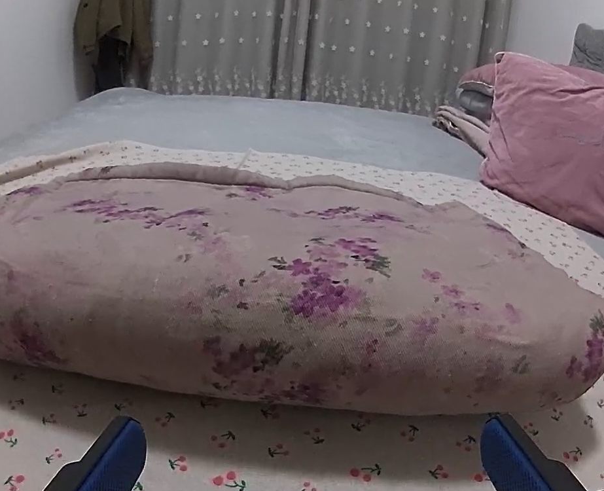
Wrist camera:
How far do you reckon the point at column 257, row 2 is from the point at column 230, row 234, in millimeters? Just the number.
2267
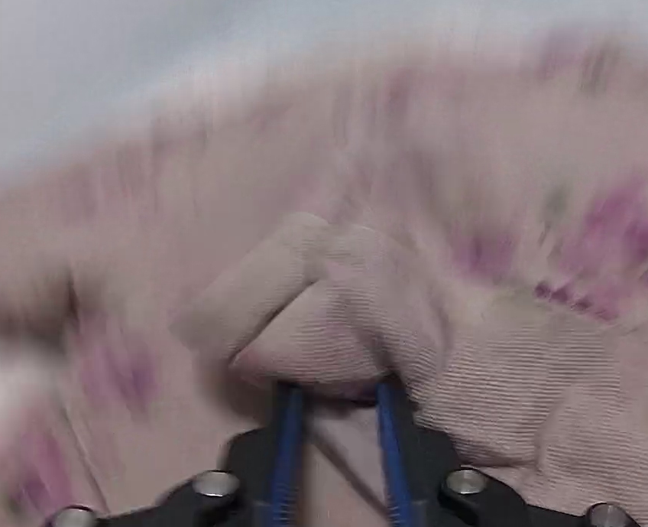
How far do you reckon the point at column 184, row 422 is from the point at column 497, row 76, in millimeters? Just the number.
225
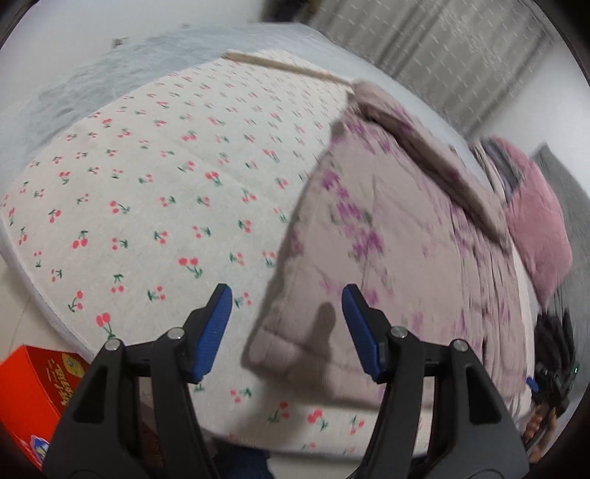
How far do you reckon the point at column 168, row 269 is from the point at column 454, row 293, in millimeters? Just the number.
275
